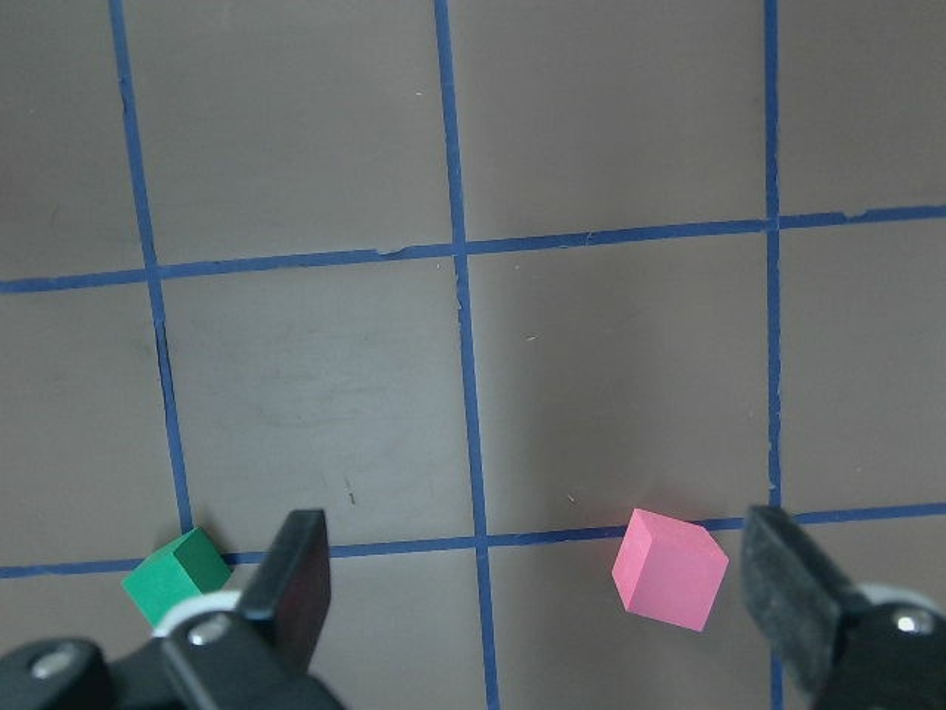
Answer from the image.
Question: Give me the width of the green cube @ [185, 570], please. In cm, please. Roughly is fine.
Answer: 4 centimeters.

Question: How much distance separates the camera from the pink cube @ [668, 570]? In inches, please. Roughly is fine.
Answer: 19 inches.

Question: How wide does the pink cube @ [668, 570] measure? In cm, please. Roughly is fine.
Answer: 8 centimeters.

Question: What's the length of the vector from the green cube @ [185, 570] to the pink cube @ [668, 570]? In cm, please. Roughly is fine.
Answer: 36 centimeters.

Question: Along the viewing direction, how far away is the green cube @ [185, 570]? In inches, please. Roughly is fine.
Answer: 20 inches.

